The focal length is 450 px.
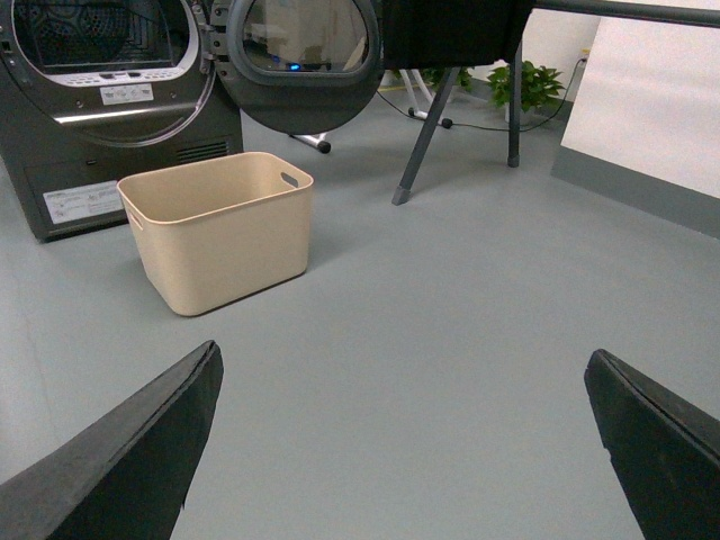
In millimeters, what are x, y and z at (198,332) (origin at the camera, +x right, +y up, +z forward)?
(-329, -114, 917)

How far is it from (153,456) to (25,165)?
50.50 inches

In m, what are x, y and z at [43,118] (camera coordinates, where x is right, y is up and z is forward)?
(-0.740, 0.370, 1.041)

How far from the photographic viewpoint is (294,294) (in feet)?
3.434

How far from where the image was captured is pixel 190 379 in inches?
3.32

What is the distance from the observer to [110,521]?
0.064 m

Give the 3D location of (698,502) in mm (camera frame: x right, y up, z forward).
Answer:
(54, -36, 71)

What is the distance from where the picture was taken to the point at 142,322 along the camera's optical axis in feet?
3.040

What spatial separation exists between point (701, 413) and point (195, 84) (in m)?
1.339

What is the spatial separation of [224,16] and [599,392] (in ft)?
4.261

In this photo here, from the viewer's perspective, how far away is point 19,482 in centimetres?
6.1

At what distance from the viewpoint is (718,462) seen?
0.221 ft

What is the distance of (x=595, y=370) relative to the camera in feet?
0.325

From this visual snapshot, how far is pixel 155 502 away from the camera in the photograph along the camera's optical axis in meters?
0.076

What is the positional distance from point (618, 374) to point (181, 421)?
8.5 cm

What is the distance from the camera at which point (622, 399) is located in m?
0.087
